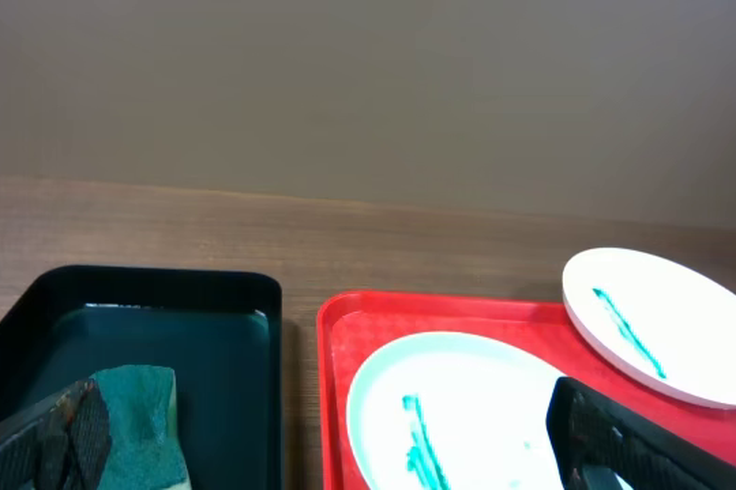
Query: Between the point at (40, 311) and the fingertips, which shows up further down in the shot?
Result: the fingertips
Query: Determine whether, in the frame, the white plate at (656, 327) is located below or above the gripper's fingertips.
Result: above
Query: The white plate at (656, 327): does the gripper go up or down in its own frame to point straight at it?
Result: down
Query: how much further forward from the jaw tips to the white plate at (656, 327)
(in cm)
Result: 26.8cm
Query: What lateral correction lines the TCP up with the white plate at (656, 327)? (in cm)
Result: 30.9cm to the right
